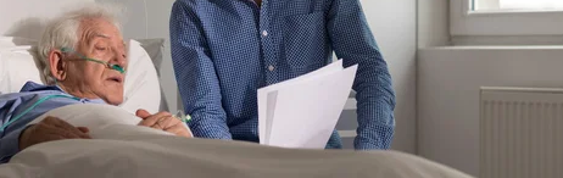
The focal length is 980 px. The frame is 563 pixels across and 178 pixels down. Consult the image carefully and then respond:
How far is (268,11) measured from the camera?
2.50 metres

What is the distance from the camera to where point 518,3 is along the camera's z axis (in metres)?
3.86

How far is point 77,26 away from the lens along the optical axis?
2.56 m

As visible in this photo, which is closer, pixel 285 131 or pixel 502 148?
pixel 285 131

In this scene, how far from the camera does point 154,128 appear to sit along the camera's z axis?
1993 millimetres

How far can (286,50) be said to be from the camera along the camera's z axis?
249cm

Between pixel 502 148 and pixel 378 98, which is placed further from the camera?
pixel 502 148

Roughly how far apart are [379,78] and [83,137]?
2.60 feet

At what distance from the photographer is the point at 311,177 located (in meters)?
1.24

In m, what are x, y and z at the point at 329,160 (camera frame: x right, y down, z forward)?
(0.06, 0.09, 1.28)

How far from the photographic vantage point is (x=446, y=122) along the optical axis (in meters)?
3.89

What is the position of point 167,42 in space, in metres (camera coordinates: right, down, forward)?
(-0.42, -0.17, 3.59)

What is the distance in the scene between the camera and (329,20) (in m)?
2.52

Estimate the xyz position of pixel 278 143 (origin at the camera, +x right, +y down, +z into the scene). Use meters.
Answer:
(-0.01, 0.11, 2.03)

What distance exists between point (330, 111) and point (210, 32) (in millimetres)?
434

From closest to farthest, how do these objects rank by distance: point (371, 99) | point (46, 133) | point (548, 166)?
point (46, 133) < point (371, 99) < point (548, 166)

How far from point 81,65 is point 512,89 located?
1.68m

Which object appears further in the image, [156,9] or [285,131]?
[156,9]

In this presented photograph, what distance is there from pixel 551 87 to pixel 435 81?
0.54 m

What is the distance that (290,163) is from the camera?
4.33 feet

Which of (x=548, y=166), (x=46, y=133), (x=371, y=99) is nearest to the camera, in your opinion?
(x=46, y=133)

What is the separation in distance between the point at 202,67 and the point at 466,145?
1.64m

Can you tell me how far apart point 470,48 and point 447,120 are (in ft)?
1.02
